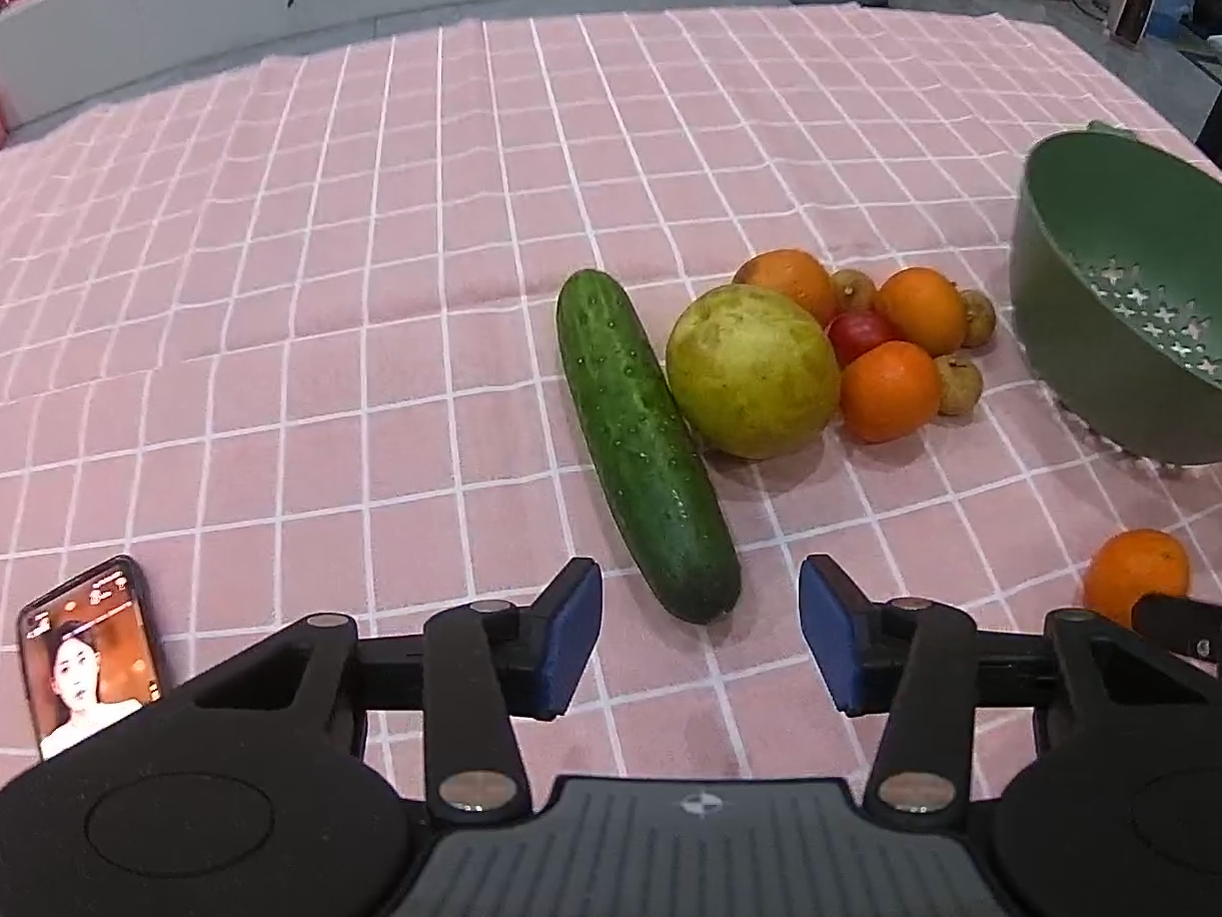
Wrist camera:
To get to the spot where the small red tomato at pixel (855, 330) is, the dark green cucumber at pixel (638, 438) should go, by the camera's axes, 9 centimetres right, 4 centimetres up and 6 centimetres forward.
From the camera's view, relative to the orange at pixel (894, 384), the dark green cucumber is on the left.
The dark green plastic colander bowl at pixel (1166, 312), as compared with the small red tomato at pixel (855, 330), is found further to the right in the image.
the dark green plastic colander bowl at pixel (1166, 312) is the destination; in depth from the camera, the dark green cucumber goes farther
